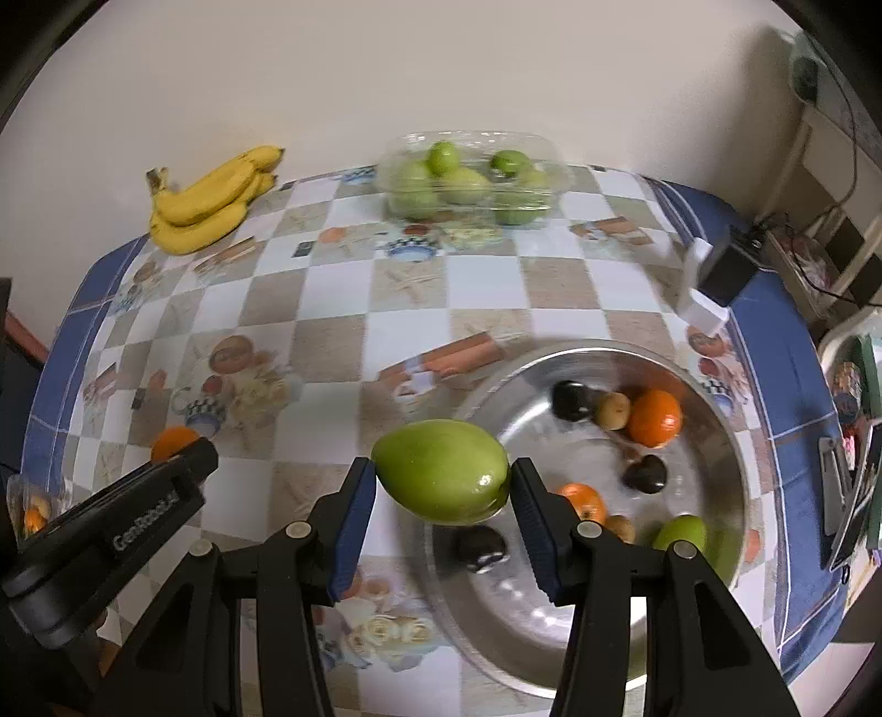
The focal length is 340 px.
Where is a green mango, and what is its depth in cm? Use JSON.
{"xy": [441, 477], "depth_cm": 10.6}
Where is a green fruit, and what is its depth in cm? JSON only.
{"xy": [682, 533], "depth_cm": 15.7}
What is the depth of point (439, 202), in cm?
29.7
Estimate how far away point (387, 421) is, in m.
0.236
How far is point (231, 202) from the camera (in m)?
0.339
